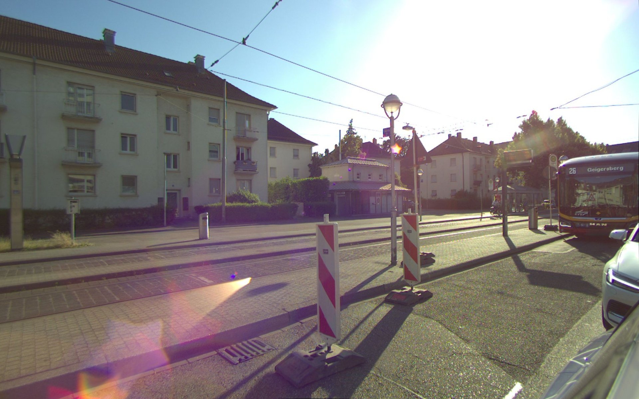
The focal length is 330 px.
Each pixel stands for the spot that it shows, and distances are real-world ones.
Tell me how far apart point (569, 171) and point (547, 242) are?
11.4 feet

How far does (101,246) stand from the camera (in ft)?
36.5

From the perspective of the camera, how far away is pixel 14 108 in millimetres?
19652

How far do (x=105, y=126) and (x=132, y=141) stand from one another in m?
1.89

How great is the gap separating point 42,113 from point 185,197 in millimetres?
10247

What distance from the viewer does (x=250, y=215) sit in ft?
81.5

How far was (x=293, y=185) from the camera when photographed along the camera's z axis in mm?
34016

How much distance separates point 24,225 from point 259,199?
16846mm

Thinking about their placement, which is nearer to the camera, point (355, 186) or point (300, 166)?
point (355, 186)

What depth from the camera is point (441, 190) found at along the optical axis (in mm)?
64468

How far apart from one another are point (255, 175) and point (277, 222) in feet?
24.2

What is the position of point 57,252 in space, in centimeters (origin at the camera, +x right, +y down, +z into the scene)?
(-778, 165, 995)

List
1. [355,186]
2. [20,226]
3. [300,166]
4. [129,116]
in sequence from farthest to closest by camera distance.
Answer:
[300,166]
[355,186]
[129,116]
[20,226]

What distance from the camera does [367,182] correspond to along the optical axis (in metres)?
36.4

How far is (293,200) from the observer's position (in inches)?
1322

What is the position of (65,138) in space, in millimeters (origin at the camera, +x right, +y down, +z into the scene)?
(-16061, -3523, 21256)

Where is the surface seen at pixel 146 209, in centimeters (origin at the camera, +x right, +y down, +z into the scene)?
(-1047, 85, 2056)

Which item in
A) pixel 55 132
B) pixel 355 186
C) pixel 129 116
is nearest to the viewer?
pixel 55 132

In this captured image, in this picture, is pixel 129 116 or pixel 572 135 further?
pixel 572 135

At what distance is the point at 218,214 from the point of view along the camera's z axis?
77.9 ft

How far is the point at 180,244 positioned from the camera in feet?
38.9

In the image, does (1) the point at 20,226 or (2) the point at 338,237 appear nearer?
(2) the point at 338,237

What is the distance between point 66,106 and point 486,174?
2587 inches
